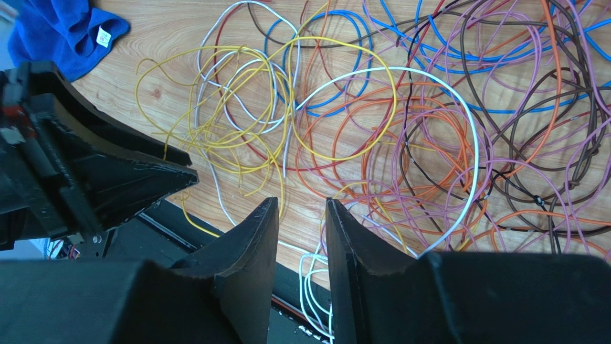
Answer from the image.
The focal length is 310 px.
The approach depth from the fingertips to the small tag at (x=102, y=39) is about 13.0 in.
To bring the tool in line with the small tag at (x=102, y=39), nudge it left.
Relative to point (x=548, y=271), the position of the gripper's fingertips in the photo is higher.
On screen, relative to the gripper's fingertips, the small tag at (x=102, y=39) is higher.
